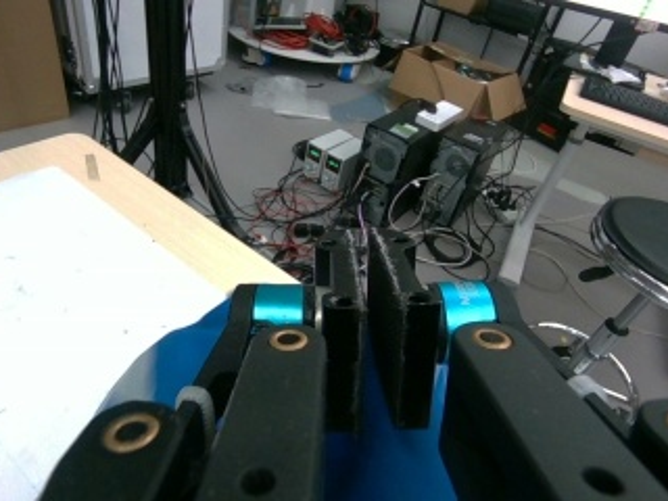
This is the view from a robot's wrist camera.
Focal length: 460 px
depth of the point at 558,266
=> 174.1 cm
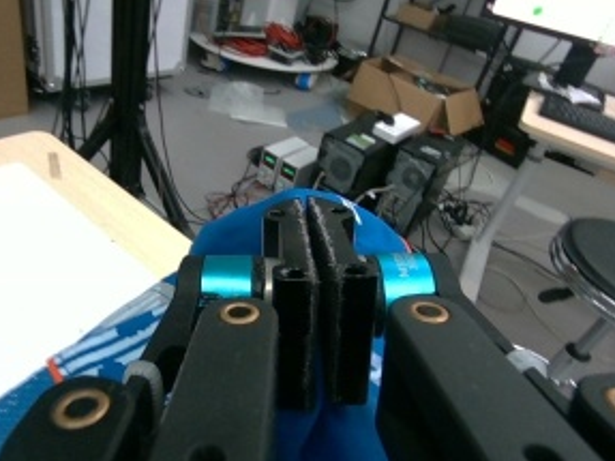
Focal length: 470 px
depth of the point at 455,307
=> 7.4 cm
